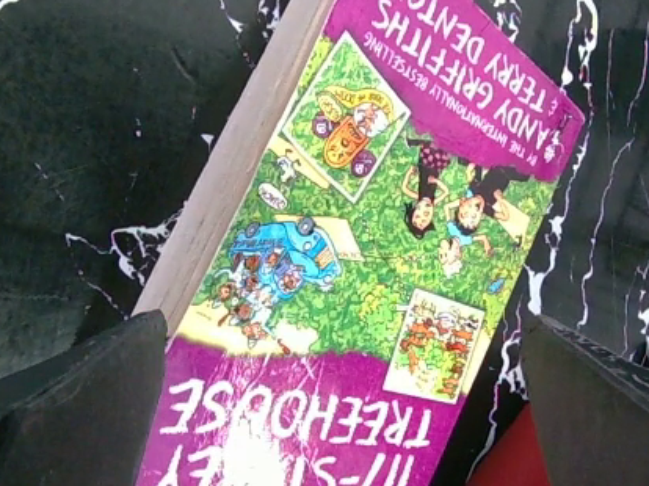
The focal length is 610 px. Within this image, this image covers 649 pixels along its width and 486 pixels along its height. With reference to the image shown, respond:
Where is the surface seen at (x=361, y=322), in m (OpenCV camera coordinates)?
(0.013, 0.027, 0.207)

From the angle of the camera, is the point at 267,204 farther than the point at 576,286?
No

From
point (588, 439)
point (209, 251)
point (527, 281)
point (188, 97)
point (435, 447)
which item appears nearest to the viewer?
point (588, 439)

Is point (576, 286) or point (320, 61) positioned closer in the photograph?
point (320, 61)

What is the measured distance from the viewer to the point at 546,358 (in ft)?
0.425

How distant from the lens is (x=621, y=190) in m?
0.308

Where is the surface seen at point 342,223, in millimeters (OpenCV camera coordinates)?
(6, -6, 197)

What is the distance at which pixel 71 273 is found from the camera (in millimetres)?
189

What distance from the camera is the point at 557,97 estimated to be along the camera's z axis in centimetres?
24.3

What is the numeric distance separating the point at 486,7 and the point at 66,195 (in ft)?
0.591

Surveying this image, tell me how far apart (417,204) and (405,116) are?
31mm

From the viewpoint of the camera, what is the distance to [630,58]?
0.985ft

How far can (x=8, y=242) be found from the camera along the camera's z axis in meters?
0.180

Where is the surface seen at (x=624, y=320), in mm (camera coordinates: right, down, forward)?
(162, 42, 322)

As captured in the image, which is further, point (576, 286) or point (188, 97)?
point (576, 286)

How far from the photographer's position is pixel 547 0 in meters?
0.269

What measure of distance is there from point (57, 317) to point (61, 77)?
0.072 meters

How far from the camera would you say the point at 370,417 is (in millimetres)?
216

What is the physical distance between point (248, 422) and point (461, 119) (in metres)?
0.127

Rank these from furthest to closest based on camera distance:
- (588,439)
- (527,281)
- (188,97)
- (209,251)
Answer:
(527,281)
(188,97)
(209,251)
(588,439)

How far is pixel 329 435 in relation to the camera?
8.14 inches

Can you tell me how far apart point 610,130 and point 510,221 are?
0.103m

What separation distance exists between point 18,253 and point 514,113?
7.03 inches
